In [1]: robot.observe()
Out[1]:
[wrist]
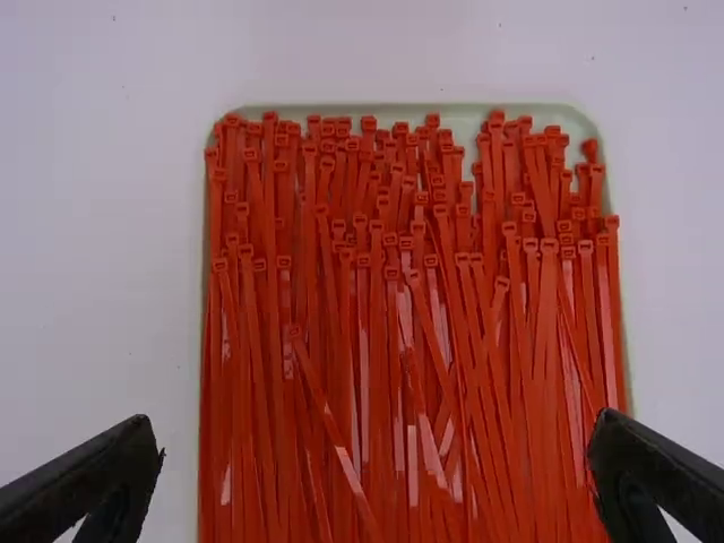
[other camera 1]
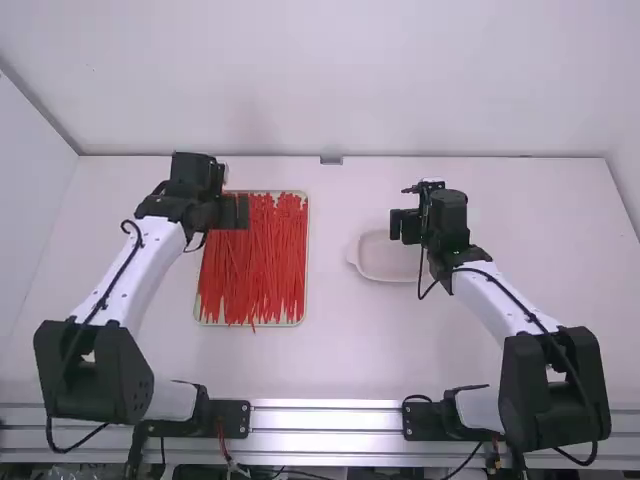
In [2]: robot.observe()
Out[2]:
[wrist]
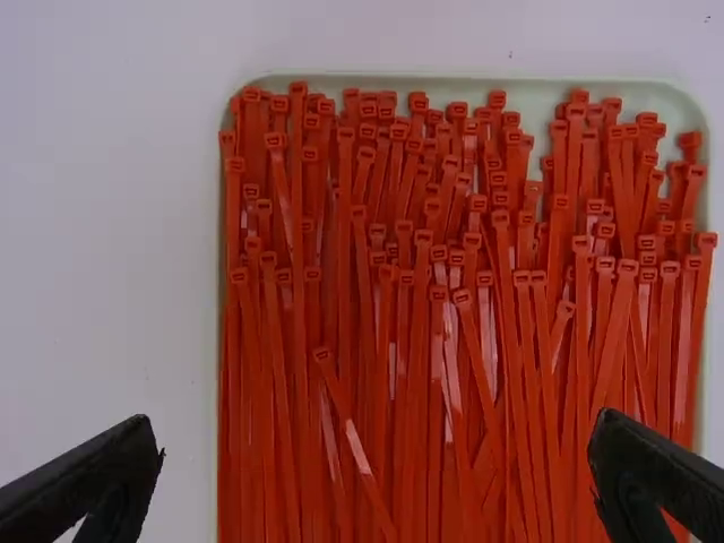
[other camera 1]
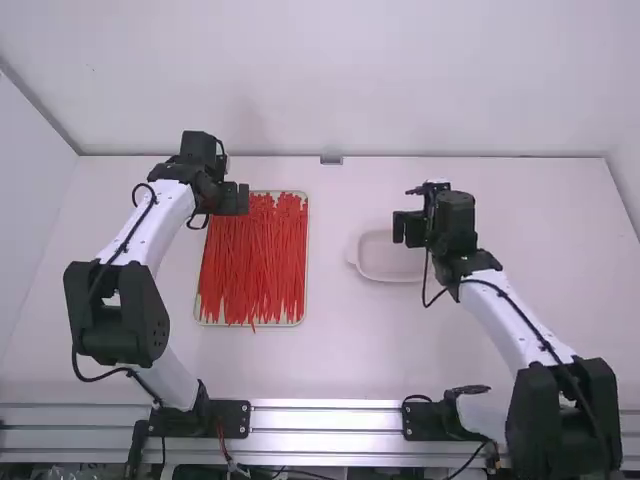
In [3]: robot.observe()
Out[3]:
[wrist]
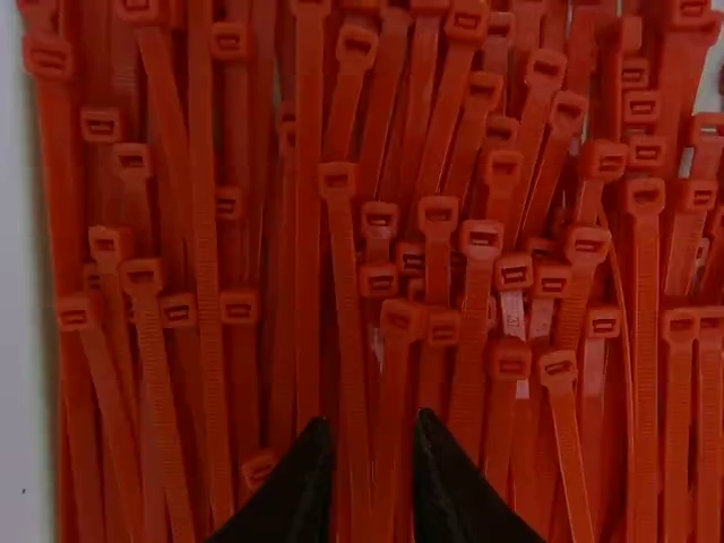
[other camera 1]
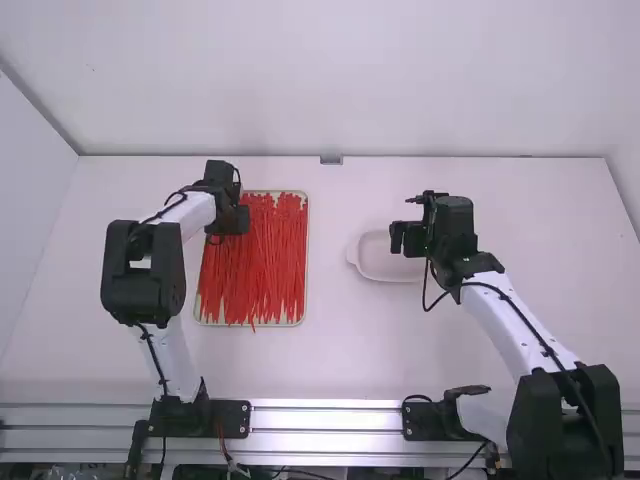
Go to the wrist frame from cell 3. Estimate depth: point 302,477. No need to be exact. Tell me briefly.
About 7 centimetres.

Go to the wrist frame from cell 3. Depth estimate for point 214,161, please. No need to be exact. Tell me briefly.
Estimated at 10 centimetres.

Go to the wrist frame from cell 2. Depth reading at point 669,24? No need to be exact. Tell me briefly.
25 centimetres.

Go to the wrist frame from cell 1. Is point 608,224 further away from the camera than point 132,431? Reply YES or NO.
YES

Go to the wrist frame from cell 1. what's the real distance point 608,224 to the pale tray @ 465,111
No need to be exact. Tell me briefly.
Best guess: 12 centimetres.

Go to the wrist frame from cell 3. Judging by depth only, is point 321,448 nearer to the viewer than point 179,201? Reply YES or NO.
YES

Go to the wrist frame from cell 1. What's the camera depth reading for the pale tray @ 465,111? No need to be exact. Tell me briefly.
Close to 30 centimetres.

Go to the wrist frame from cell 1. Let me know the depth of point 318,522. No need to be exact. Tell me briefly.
Approximately 25 centimetres.

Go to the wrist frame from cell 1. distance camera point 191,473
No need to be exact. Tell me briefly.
Approximately 25 centimetres.

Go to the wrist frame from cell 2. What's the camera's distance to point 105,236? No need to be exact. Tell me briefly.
About 24 centimetres from the camera.

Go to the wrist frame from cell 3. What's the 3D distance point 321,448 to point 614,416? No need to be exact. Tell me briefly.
~8 centimetres

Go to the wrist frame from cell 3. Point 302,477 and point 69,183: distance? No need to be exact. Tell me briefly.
The distance is about 9 centimetres.

